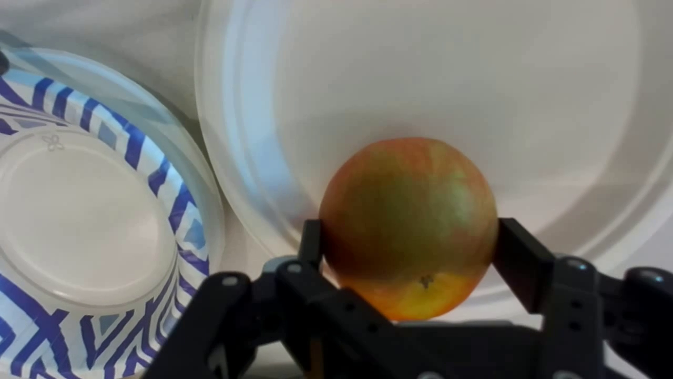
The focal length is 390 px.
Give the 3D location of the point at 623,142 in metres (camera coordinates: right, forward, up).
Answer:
(0.133, 0.181, 0.024)

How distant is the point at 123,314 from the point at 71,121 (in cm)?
10.9

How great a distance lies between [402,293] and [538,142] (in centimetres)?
10.3

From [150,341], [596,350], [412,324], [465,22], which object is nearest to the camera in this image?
[596,350]

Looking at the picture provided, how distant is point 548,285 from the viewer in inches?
4.94

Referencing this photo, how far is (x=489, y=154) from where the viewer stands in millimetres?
185

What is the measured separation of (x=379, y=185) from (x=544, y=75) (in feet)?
0.320

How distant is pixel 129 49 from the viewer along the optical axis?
0.175m

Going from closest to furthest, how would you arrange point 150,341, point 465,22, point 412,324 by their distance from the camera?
point 412,324
point 465,22
point 150,341

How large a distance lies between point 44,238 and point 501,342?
22.8 cm

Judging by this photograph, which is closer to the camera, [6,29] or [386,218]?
[386,218]

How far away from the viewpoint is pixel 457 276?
0.138 metres

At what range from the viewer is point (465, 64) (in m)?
0.172

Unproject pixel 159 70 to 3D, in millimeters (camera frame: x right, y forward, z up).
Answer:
(-83, 178, 56)

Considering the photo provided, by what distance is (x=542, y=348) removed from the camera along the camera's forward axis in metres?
0.078

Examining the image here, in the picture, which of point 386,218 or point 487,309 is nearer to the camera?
point 386,218

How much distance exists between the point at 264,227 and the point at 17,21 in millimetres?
143

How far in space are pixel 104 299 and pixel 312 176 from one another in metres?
0.137

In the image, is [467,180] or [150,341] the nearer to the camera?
[467,180]

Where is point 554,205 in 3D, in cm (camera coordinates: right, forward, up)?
(10.8, 19.3, -0.6)

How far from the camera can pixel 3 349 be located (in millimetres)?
192

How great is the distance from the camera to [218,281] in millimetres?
111

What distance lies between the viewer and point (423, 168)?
0.458 feet
